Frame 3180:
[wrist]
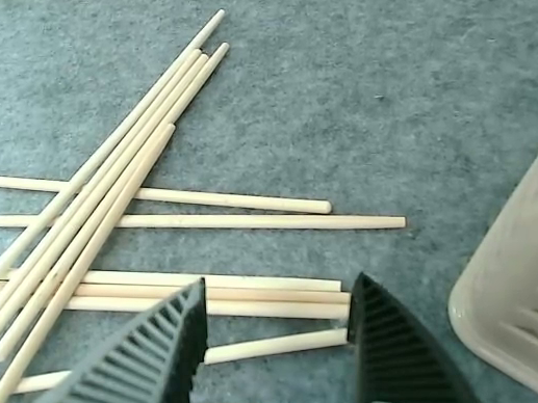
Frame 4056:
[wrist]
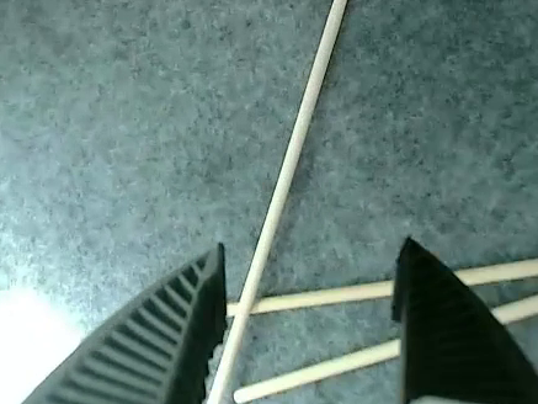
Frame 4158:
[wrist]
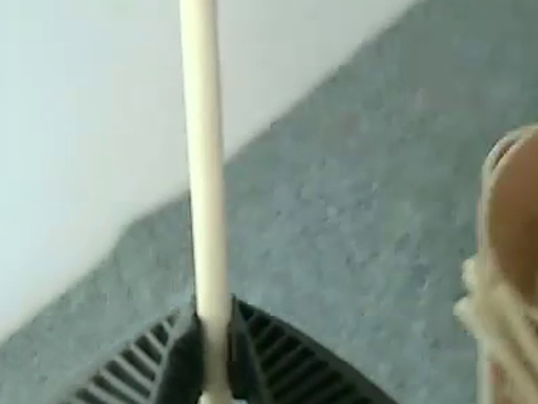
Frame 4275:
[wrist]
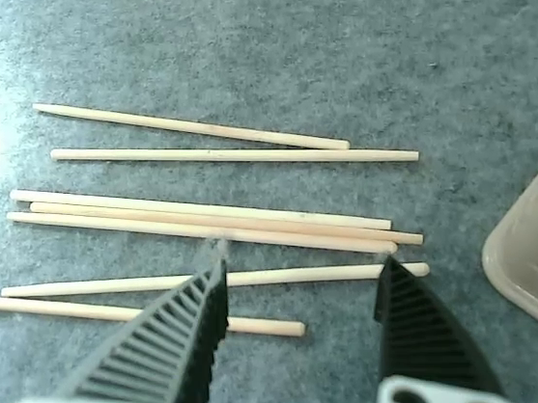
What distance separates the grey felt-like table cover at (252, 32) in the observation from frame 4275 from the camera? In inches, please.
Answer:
around 10 in
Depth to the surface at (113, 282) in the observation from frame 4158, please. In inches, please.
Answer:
around 21 in
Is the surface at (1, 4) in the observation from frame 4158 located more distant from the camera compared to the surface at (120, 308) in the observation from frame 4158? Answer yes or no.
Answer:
no
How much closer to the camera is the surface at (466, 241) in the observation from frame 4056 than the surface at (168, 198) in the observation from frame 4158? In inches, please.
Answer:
13 in
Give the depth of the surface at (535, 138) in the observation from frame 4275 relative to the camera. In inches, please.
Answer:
around 8 in
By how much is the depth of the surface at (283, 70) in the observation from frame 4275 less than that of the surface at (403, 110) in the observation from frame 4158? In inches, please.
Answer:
8 in
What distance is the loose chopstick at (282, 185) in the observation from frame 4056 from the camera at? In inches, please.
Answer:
around 9 in
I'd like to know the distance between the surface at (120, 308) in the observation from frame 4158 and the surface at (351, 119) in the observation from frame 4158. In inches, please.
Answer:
around 9 in
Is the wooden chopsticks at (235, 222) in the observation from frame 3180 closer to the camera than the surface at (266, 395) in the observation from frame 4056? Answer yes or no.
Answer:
yes
